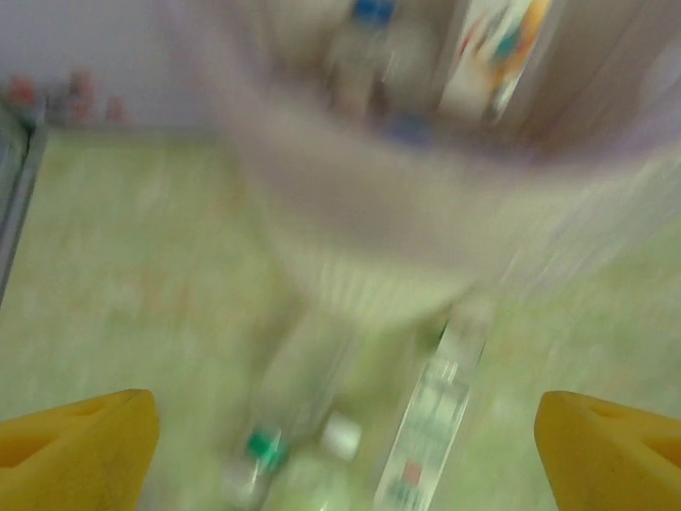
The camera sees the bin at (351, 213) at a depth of 6.7 inches.
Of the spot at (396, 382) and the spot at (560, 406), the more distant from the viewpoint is the spot at (396, 382).
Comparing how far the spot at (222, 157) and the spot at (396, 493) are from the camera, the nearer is the spot at (396, 493).
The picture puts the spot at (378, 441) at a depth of 14.9 inches.
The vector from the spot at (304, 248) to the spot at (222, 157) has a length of 11.2 inches.
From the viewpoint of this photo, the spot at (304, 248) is 9.6 inches away.
